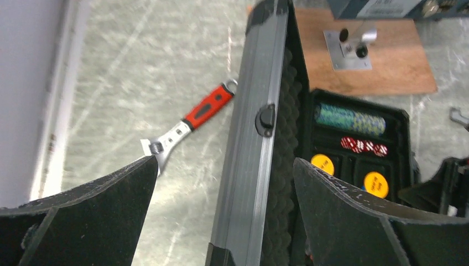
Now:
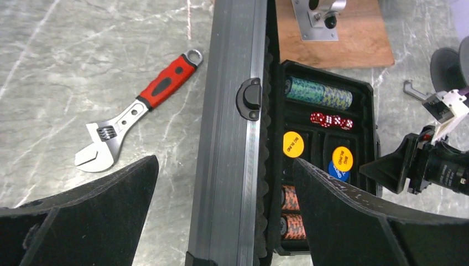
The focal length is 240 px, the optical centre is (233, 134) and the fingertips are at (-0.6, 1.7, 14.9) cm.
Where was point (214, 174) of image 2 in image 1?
[234, 179]
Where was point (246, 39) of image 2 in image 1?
[266, 73]
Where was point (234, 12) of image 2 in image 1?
[258, 52]
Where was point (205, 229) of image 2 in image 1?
[223, 224]
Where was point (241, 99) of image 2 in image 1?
[258, 120]
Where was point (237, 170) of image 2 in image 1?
[252, 176]
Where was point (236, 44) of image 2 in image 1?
[258, 76]
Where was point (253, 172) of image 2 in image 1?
[265, 179]
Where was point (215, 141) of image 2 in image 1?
[237, 152]
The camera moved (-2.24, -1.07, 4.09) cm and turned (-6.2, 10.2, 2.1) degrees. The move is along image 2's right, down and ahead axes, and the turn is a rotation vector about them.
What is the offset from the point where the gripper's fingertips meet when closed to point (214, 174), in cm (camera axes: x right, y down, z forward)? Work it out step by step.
Same point in image 1: (234, 179)
Lens distortion: small
Without the rotation = (234, 179) rotated by (6.2, -10.2, -2.1) degrees = (192, 154)
Shift in x = 192 - 214 = -22 px
Pixels from centre = 192 - 233 = -41 px
Depth = (focal length * move right - pixels from centre * move ahead) / shift = (240 * (-2.24) - (-41) * 4.09) / (-22) = (-537.6 - (-167.69)) / (-22) = -369.91 / (-22) = 16.8 cm
Right of the camera = (x - centre x) * depth / focal length = (214 - 233) * 16.8 / 240 = -1.3 cm
Down from the camera = (y - centre y) * depth / focal length = (174 - 134) * 16.8 / 240 = 2.8 cm
From the fingertips = (right, down, depth) - fingertips = (-1.3, 2.8, 16.8) - (-0.6, 1.7, 14.9) = (-0.7, 1.1, 1.9) cm
Would the fingertips close on that exact spot? no
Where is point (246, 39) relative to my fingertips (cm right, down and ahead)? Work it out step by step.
Same point in image 1: (266, 73)
Lens distortion: small
Without the rotation = (266, 73) rotated by (6.2, -10.2, -2.1) degrees = (221, 45)
Shift in x = 221 - 246 = -25 px
Pixels from centre = 221 - 233 = -12 px
Depth = (focal length * move right - pixels from centre * move ahead) / shift = (240 * (-2.24) - (-12) * 4.09) / (-25) = (-537.6 - (-49.08)) / (-25) = -488.52 / (-25) = 19.5 cm
Right of the camera = (x - centre x) * depth / focal length = (246 - 233) * 19.5 / 240 = 1.1 cm
Down from the camera = (y - centre y) * depth / focal length = (39 - 134) * 19.5 / 240 = -7.7 cm
From the fingertips = (right, down, depth) - fingertips = (1.1, -7.7, 19.5) - (-0.6, 1.7, 14.9) = (1.7, -9.4, 4.6) cm
Would the fingertips close on that exact spot? no
